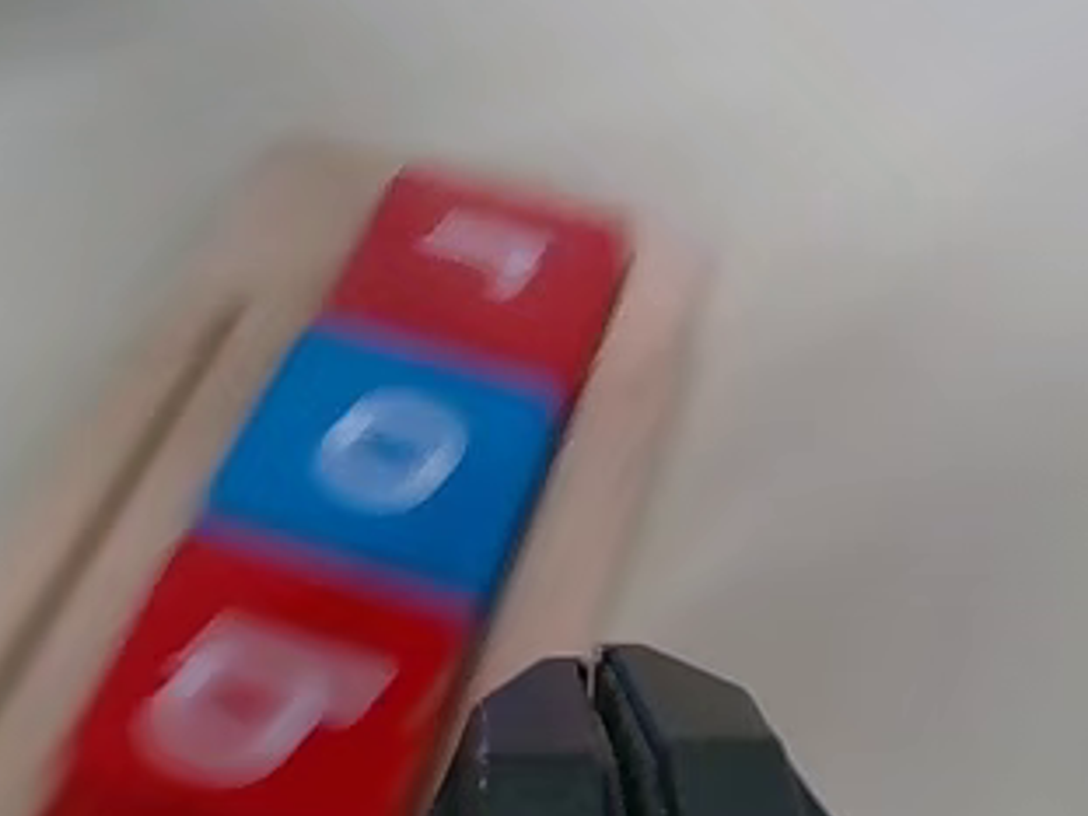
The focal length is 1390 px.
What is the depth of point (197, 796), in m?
0.117
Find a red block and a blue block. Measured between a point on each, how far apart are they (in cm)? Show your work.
Red block: at (463, 267), depth: about 16.1 cm
Blue block: at (393, 460), depth: about 14.2 cm
Difference across the image: about 2.5 cm
Depth difference = 16.1 - 14.2 = 1.9 cm
Distance = sqrt(difference across the image^2 + depth difference^2) = sqrt(2.5^2 + 1.9^2) = 3.1 cm
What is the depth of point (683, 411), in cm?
17.6
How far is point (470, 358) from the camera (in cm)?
15.2
